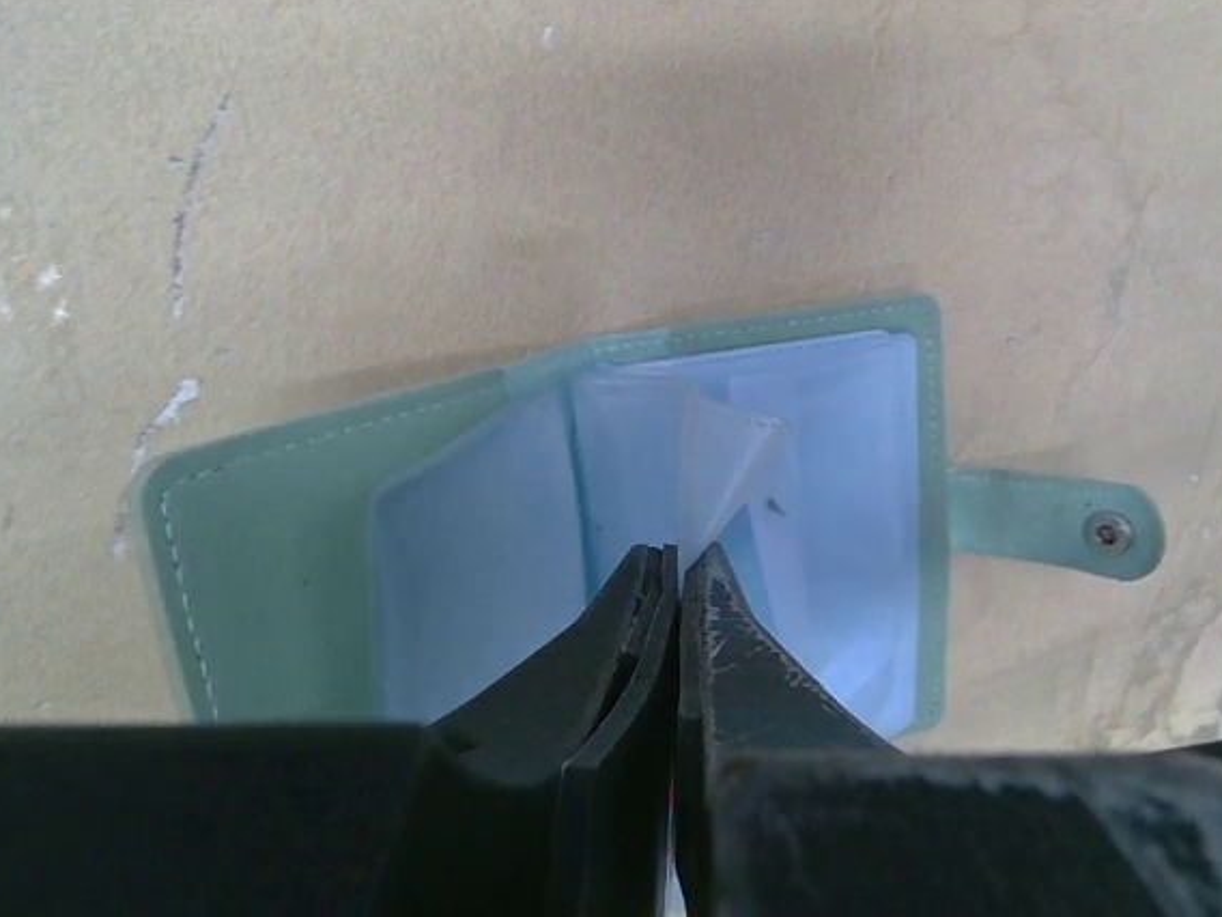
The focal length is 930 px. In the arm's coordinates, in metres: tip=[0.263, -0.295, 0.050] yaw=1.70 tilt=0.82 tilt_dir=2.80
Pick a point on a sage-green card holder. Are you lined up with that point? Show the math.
Sage-green card holder: at (384, 539)
Going straight down, the gripper lands at: (614, 521)
Gap right in the picture ≈ -0.040 m
Gap up in the picture ≈ -0.001 m
Picture right, in the arm's axes = (cos(yaw), sin(yaw)) = (cos(1.70), sin(1.70)) = (-0.129, 0.992)
Picture up, in the arm's axes = (-sin(yaw), cos(yaw)) = (-0.992, -0.129)
Move = gap right * picture right + gap up * picture up = -0.040 * (-0.129, 0.992) + (-0.001) * (-0.992, -0.129) = (0.006, -0.040) m
Target = tip + move = (0.263, -0.295) + (0.006, -0.040) = (0.269, -0.335) m
Distance to move = sqrt(0.006^2 + (-0.040)^2) = 0.040 m
Lined up (within 0.02 m)? 0.040 >= 0.02, so no
